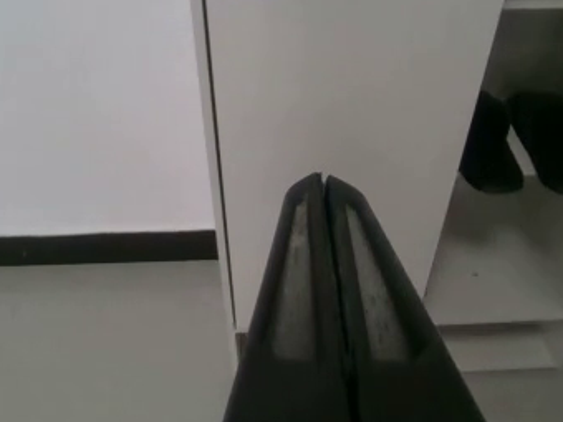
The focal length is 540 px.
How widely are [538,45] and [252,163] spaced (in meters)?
0.567

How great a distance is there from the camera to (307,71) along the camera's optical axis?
543 millimetres

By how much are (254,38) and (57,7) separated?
1.446 feet

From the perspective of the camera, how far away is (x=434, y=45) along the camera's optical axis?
532mm

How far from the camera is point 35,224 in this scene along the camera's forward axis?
107.3 cm

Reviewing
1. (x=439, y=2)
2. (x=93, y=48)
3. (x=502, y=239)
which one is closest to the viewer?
(x=439, y=2)

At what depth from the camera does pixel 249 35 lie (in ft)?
1.683

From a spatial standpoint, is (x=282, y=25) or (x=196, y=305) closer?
(x=282, y=25)

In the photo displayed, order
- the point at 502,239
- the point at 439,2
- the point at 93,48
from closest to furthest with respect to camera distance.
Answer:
the point at 439,2
the point at 93,48
the point at 502,239

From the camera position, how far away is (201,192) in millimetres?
1024

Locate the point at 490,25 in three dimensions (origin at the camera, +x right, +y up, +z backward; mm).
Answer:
(200, 178, -522)

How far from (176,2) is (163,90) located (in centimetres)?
14.9

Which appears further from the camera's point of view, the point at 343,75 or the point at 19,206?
the point at 19,206

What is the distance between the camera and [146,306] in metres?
1.061

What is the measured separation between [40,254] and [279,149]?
72.1cm

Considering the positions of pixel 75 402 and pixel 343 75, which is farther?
pixel 75 402

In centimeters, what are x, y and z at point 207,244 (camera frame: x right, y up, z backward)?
(-15.2, -6.7, -110.9)

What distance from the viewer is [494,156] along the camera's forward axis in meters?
0.749

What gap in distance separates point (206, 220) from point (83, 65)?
37.0 cm

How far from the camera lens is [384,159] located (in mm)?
622

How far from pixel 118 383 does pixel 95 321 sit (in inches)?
5.67

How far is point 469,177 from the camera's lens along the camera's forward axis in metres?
0.724

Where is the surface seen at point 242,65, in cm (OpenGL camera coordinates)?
(-3.9, 14.3, -53.4)
